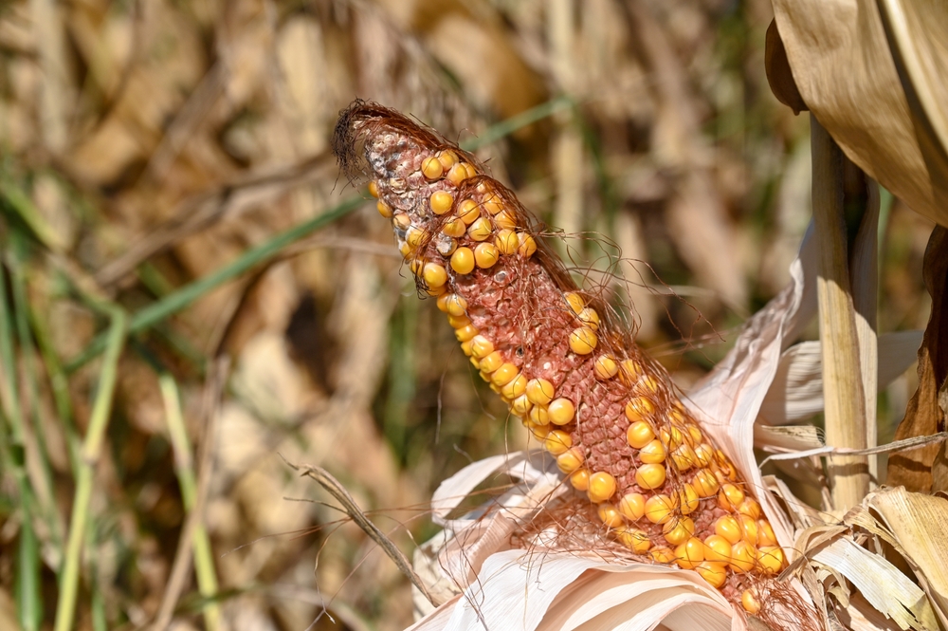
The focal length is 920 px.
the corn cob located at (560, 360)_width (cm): 3.4
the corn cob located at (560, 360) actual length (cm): 16.5
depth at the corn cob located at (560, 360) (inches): 9.3
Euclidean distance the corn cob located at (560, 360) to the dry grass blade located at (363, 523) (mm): 66
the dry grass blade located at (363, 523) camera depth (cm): 23.9
